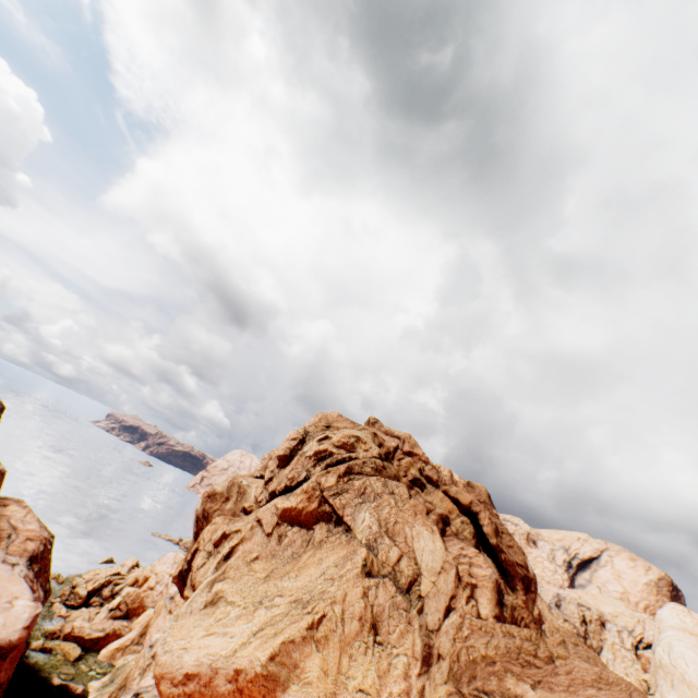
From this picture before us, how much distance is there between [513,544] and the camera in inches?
1622

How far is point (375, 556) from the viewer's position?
27656 mm

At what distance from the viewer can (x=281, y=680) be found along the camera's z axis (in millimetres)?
20625

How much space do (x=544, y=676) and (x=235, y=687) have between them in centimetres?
1856

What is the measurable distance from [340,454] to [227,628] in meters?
15.8

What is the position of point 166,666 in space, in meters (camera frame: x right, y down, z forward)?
(-11.02, 19.19, 21.06)

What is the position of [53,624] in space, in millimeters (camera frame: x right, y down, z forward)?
(-37669, 35163, 44562)

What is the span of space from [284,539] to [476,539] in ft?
66.1

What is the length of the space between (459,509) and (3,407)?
50.5 metres

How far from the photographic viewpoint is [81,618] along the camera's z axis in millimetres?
46281

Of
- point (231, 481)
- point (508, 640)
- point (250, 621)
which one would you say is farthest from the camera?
point (231, 481)

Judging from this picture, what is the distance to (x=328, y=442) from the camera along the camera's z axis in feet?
116

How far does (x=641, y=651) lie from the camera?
7800 cm

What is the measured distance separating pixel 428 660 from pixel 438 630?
2.31 meters

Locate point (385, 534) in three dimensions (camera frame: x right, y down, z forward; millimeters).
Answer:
(3060, 15576, 29234)

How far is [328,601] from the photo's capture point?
24.0 metres

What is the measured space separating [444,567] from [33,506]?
9147cm

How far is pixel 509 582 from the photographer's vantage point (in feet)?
117

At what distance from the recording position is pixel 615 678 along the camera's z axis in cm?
2062

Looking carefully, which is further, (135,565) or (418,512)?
(135,565)

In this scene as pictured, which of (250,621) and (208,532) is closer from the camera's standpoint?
(250,621)

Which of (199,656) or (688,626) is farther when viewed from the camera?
(688,626)

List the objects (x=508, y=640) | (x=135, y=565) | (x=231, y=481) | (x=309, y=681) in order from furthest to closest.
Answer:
(x=135, y=565), (x=231, y=481), (x=508, y=640), (x=309, y=681)
